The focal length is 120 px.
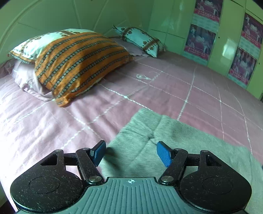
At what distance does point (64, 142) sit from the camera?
191 millimetres

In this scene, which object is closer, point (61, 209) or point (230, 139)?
point (61, 209)

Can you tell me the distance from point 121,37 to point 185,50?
1.173 meters

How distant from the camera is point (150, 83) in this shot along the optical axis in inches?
17.21

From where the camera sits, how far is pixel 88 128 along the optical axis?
0.226 metres

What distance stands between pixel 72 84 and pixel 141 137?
22.7cm

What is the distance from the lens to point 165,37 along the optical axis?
1.534 meters

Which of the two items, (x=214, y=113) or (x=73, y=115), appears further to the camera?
(x=214, y=113)

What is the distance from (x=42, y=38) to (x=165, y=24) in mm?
1769

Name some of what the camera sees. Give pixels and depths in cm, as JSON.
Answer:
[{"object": "orange striped pillow", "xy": [79, 66], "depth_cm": 29.2}, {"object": "pink bedspread", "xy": [164, 89], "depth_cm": 42.2}, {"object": "grey pants", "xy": [172, 140], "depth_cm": 18.5}, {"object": "white patterned pillow", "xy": [141, 41], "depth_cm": 72.7}]

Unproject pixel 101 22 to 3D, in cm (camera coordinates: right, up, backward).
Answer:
(-24.4, 74.4, -78.2)

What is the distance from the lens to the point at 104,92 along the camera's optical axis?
337 mm

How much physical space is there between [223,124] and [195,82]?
11.39 inches

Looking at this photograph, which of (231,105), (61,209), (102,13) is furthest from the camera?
(102,13)

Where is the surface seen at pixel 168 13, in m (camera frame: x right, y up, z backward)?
(0.540, 1.474, -1.288)

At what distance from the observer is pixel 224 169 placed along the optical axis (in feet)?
0.191

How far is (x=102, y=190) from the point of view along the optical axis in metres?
0.053

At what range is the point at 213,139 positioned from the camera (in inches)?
9.33
